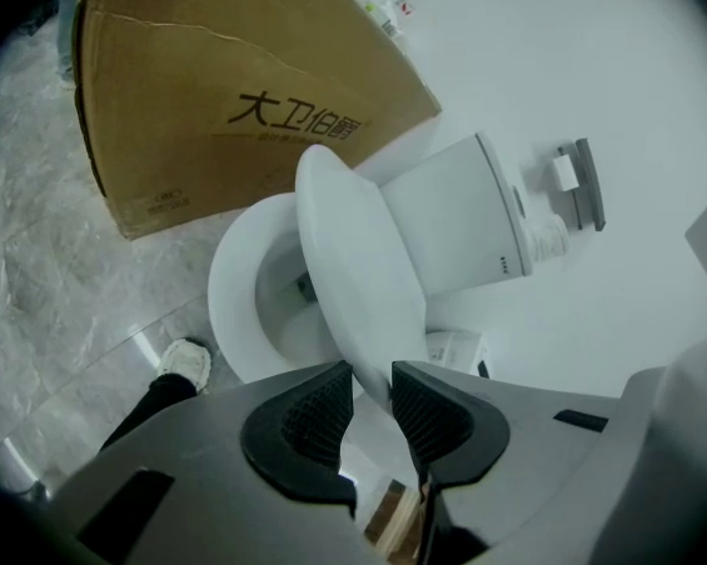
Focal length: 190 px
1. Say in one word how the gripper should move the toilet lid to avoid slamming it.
Slowly
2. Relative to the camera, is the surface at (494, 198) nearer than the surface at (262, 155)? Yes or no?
yes
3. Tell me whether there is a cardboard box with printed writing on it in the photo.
Yes, there is.
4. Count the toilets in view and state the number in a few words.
Just one toilet
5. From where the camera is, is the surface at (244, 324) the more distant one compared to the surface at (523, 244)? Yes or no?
no
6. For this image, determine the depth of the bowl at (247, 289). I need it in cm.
21.4 centimetres
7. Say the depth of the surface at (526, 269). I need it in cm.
34.4 centimetres
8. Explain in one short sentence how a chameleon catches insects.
A chameleon catches insects by shooting out its long, sticky tongue.
